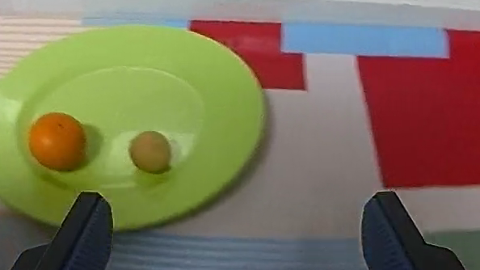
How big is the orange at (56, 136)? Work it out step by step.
Real size: about 3.8 cm
Edge pixels: (56, 112), (56, 170)
Apparent size = 170 - 112 = 58 px
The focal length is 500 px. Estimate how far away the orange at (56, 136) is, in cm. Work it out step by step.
Distance from the camera = focal length * real size / apparent size = 500 * 3.8 / 58 = 32.8 cm
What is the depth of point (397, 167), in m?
0.336
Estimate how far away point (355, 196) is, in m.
0.316
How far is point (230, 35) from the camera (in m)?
0.445
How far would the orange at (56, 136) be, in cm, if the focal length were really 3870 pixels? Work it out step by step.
Distance from the camera = focal length * real size / apparent size = 3870 * 3.8 / 58 = 253.6 cm
